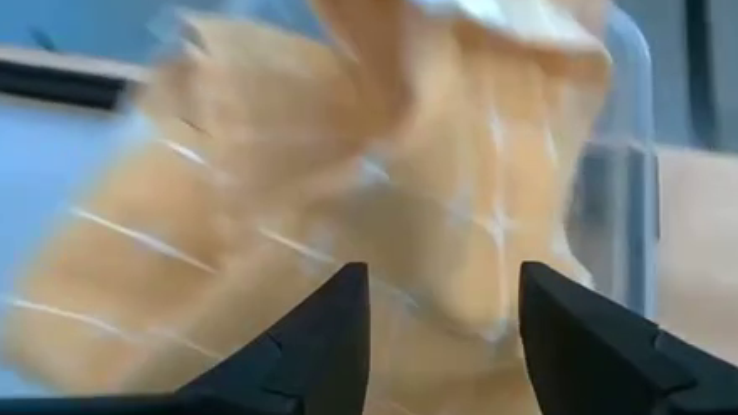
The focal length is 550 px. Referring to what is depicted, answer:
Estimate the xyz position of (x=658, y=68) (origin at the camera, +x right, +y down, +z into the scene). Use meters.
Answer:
(0.787, -0.378, 1.422)

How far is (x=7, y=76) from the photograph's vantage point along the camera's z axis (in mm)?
414

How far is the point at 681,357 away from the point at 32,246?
15.62 inches

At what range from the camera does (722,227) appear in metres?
0.349

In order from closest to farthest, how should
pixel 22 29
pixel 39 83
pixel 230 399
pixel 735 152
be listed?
1. pixel 230 399
2. pixel 39 83
3. pixel 735 152
4. pixel 22 29

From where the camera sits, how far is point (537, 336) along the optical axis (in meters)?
0.093

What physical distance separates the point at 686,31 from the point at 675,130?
347mm

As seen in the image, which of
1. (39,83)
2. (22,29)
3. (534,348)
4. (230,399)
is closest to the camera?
(230,399)

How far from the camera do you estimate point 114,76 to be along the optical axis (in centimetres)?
40.5

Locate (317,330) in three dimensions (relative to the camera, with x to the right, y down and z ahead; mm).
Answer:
(-7, 17, 75)

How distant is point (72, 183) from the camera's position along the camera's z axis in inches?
15.15

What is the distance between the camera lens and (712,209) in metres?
0.355

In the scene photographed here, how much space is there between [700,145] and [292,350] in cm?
152.3

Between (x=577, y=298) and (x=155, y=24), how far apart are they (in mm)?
1696

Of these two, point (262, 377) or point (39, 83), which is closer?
point (262, 377)

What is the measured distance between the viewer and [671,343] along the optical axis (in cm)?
7.0

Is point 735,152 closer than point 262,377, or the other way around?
point 262,377

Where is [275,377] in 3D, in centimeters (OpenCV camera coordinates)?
(-1.0, 1.9, 6.3)

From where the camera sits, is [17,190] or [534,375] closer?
[534,375]

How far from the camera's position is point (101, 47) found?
1.538 meters

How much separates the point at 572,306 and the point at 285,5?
0.206 meters

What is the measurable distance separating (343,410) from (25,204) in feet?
1.247

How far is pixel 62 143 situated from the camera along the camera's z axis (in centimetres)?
39.8
